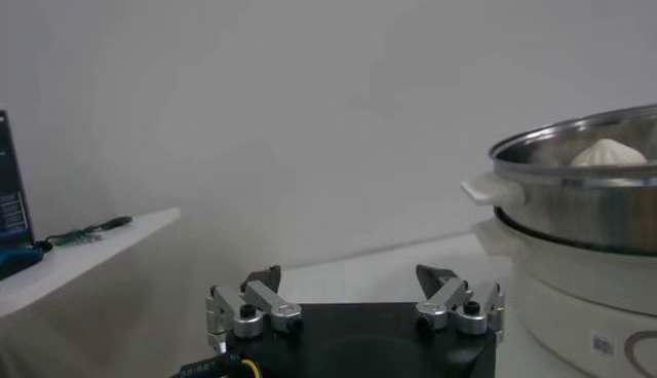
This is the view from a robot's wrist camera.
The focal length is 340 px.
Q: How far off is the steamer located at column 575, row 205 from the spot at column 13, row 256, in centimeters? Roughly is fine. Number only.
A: 66
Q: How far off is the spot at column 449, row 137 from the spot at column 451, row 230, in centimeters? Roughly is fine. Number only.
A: 20
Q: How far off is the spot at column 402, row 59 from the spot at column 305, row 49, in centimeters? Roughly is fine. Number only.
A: 19
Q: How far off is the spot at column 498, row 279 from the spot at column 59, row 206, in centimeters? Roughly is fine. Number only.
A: 96
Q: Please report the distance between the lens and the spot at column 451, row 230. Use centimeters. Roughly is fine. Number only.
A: 73
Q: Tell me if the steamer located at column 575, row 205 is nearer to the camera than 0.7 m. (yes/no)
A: Yes
